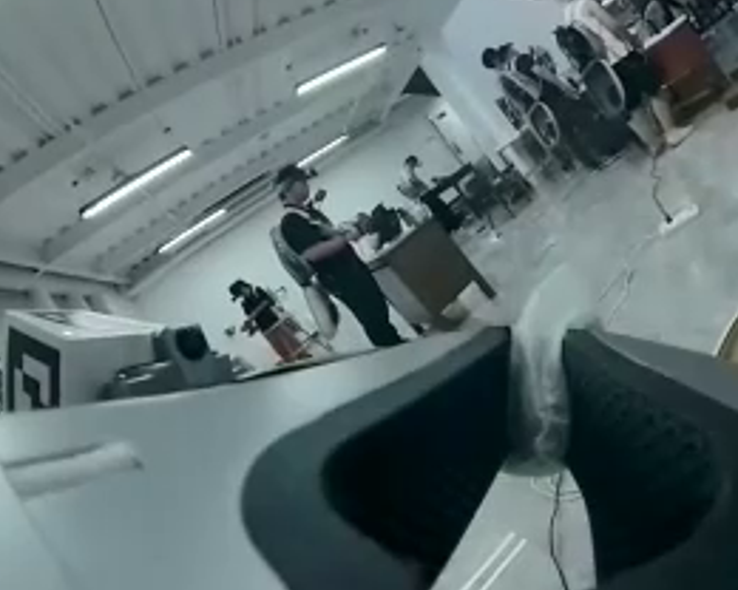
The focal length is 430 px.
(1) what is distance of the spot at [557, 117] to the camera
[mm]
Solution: 3502 mm
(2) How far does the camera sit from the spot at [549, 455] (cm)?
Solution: 11.2 cm
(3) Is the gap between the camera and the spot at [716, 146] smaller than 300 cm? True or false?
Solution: True
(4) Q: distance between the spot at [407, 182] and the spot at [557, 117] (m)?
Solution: 1.853 m
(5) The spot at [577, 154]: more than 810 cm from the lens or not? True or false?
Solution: False
